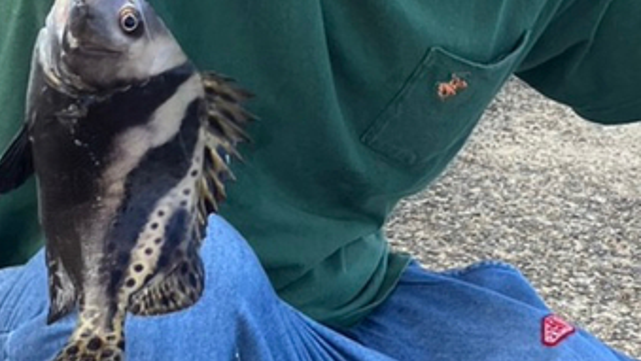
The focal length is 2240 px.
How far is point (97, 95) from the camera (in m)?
1.10
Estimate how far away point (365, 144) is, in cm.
149.1
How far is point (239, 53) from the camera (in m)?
1.40
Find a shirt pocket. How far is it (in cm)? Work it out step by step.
Position in the image: (439, 106)
Edge pixels: (379, 154), (526, 34)
Size in the image = sqrt((526 - 379)^2 + (154 - 34)^2) = 190 px
Actual size: about 12.7 cm
Distance = focal length * actual size / size in the image = 2240 * 12.7 / 190 = 149.7 cm
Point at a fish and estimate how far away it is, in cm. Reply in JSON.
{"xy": [120, 165], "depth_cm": 112.0}
